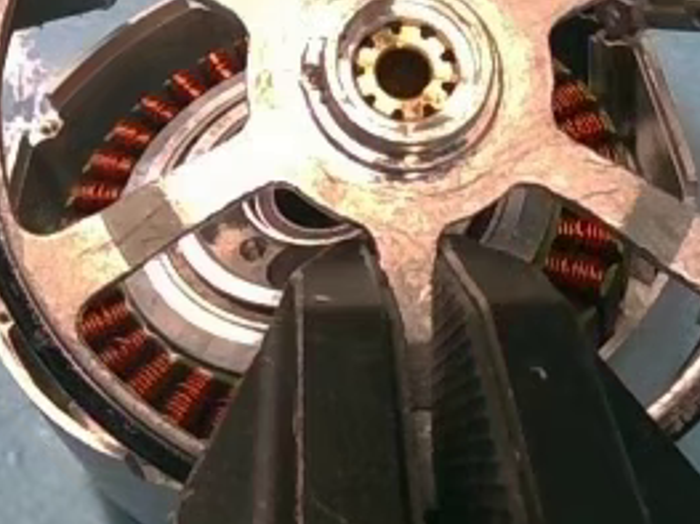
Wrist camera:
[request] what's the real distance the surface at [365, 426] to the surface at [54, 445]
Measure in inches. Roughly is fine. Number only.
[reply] 4
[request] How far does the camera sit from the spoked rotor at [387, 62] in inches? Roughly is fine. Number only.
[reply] 4
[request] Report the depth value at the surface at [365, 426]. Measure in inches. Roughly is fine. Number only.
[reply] 3
